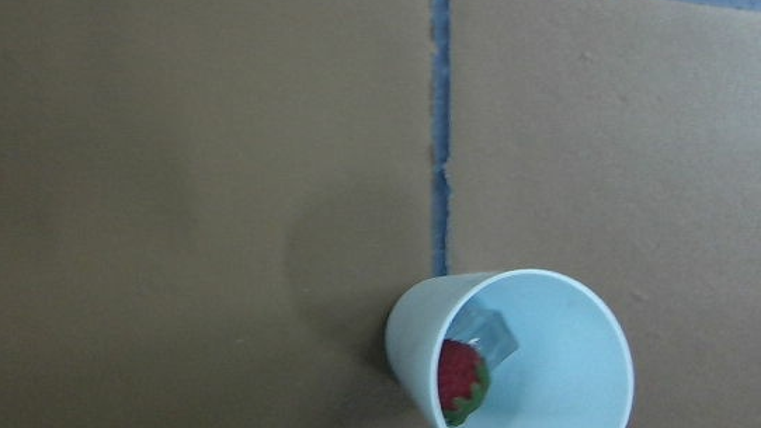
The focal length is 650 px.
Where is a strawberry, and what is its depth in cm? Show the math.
Location: (462, 375)
Opposite edges: (464, 344), (464, 421)
Size in pixels = 421 - 344 = 77 px
Physical size ≈ 3.5 cm
Depth = focal length · physical size / size in pixels = 650 · 3.5 / 77 = 29.5 cm
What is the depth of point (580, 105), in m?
0.35
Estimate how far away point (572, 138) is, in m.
0.35
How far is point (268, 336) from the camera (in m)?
0.31
